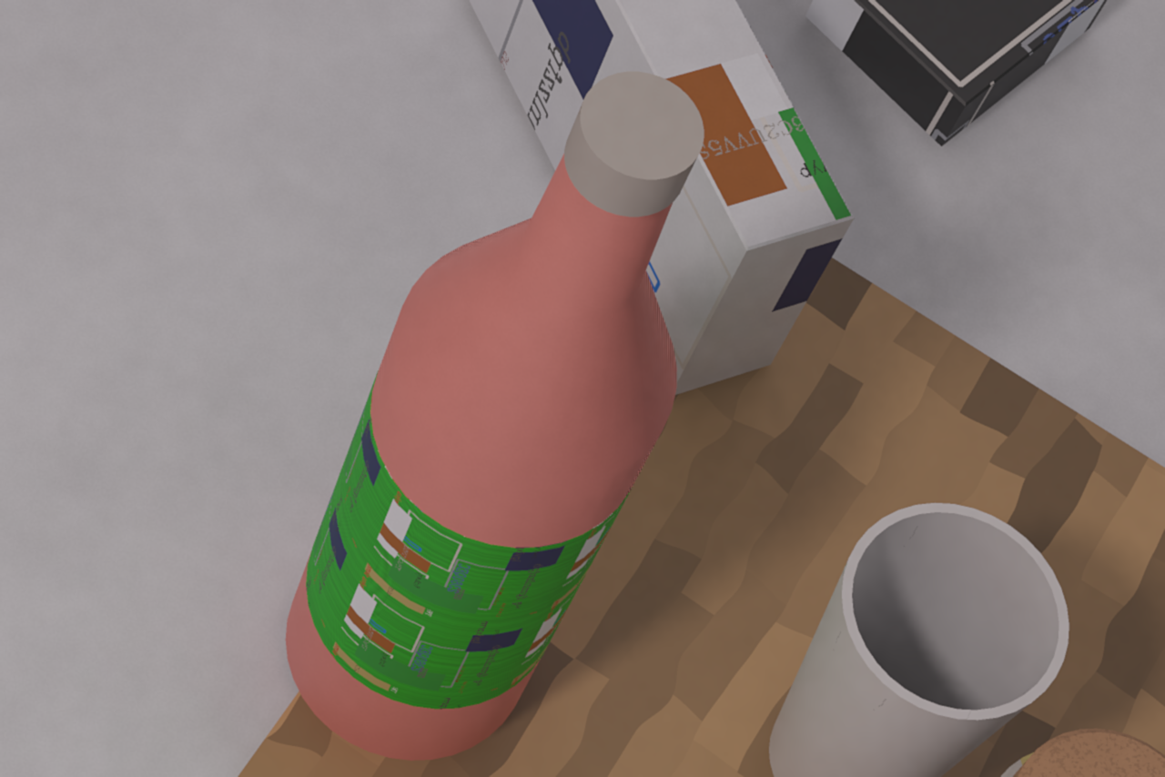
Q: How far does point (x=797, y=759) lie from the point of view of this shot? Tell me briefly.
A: I'd estimate 1063 millimetres.
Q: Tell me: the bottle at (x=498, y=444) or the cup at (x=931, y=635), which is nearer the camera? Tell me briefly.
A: That's the bottle.
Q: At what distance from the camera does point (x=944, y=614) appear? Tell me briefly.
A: It's roughly 1056 millimetres from the lens.
